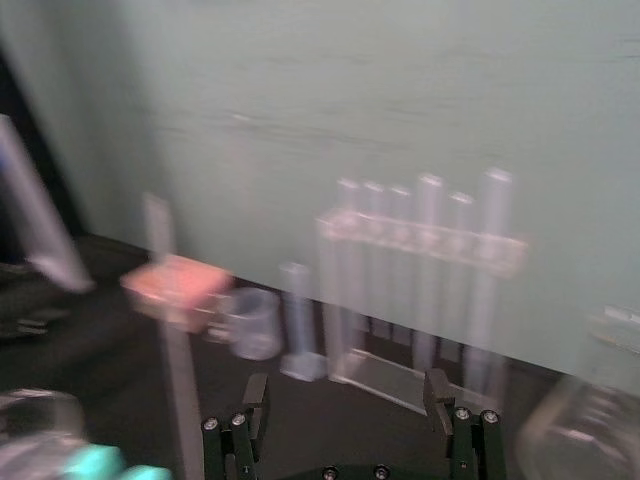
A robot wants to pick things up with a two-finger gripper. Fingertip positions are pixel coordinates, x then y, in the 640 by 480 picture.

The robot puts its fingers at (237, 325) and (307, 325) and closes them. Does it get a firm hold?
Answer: No

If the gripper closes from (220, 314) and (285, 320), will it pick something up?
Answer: Yes

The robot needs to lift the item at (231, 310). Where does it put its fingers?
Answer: [[217, 330], [284, 312]]

